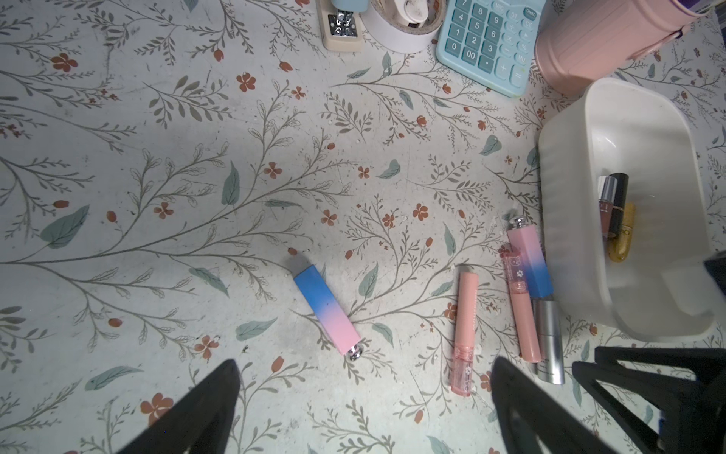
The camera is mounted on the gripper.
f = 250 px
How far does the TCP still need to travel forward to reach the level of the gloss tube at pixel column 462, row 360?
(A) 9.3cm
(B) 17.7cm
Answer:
(A)
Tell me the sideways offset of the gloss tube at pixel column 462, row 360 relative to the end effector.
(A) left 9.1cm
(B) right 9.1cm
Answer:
(B)
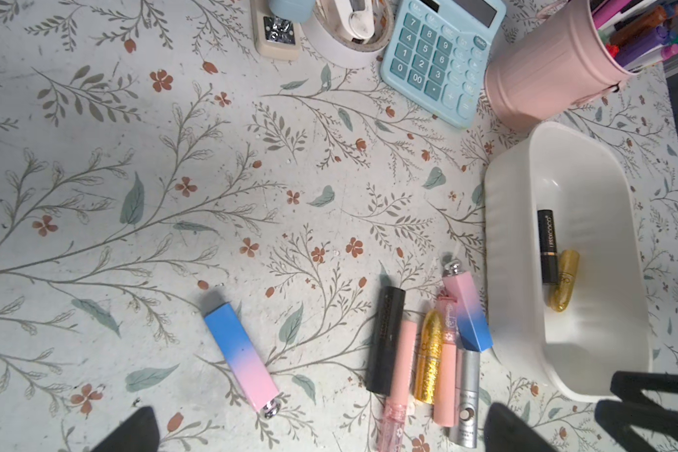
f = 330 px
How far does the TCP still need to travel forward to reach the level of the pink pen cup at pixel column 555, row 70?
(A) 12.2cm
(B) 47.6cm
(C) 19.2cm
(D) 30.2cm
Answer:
(D)
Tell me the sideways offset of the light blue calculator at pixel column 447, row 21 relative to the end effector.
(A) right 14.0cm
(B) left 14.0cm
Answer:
(A)
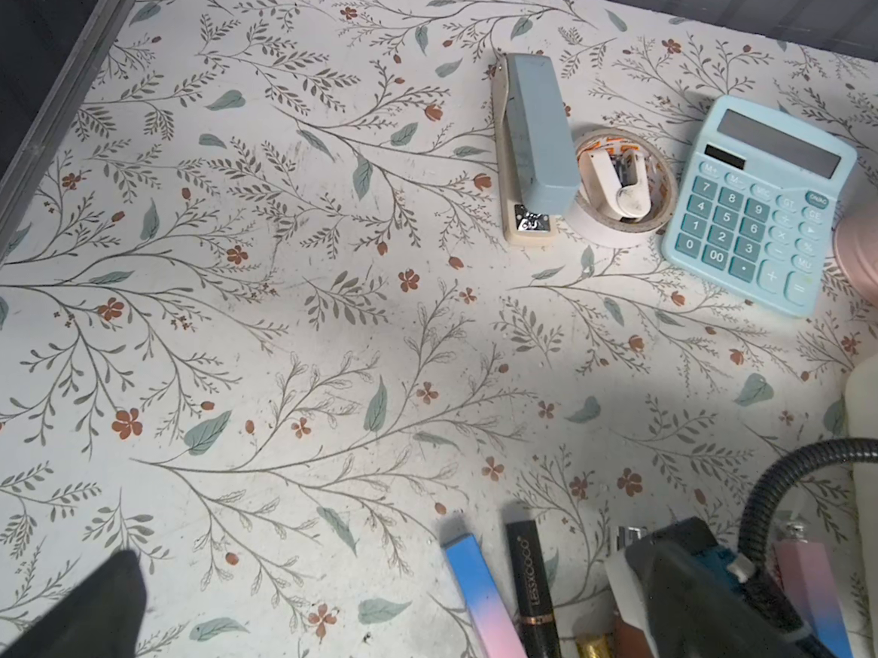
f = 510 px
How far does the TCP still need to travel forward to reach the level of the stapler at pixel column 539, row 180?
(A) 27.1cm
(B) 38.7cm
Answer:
(A)
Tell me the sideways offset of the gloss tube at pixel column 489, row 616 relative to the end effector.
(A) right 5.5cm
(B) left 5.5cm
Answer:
(A)
